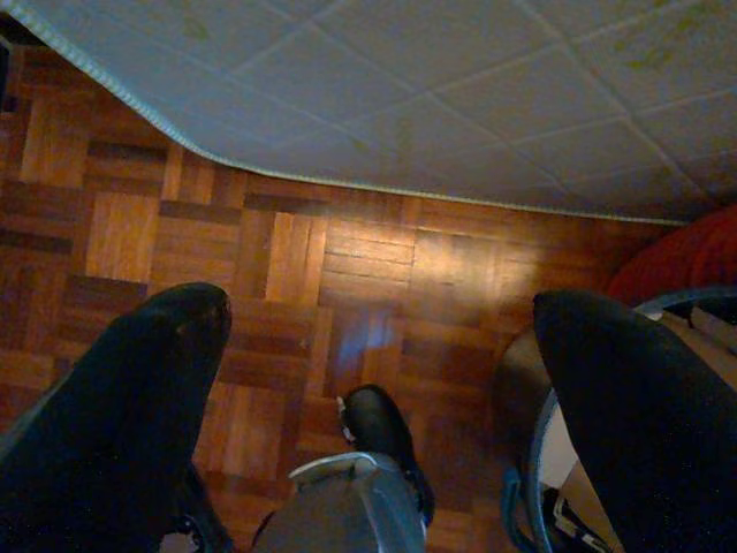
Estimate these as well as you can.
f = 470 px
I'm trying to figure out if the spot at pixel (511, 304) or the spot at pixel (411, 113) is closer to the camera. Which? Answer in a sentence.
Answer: Pretty sure it's the spot at pixel (411, 113).
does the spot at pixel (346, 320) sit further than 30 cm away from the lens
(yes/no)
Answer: yes
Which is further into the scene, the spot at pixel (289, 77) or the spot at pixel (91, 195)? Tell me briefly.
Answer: The spot at pixel (91, 195).
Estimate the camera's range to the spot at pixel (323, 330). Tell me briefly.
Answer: About 65.4 cm.
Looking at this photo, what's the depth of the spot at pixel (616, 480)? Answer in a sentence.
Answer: Its depth is about 7.4 cm.
